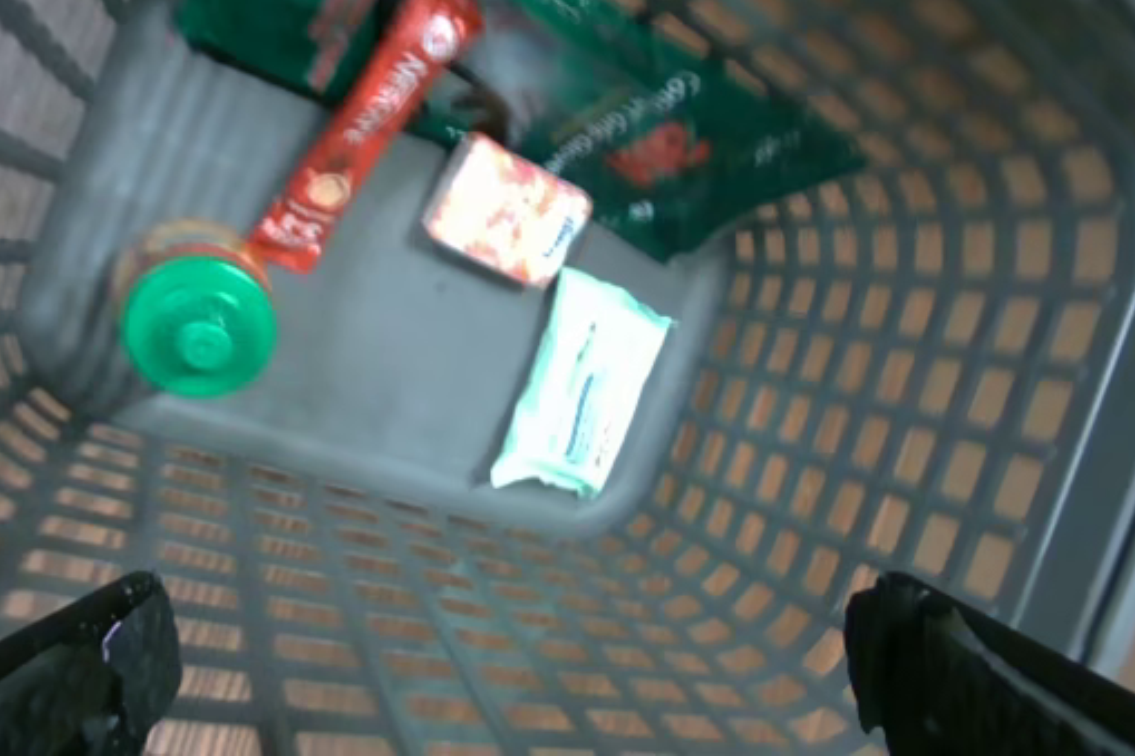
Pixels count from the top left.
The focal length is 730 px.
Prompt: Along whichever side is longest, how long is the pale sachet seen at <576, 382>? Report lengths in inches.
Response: 4.7 inches.

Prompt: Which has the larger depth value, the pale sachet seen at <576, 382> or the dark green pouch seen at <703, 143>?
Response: The pale sachet.

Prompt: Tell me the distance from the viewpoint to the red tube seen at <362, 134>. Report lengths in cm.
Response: 30.9 centimetres.

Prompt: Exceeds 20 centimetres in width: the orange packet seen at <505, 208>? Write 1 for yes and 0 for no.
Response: 0

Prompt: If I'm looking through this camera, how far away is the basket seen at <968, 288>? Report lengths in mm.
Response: 334 millimetres.

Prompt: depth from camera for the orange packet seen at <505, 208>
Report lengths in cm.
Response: 36.1 centimetres.

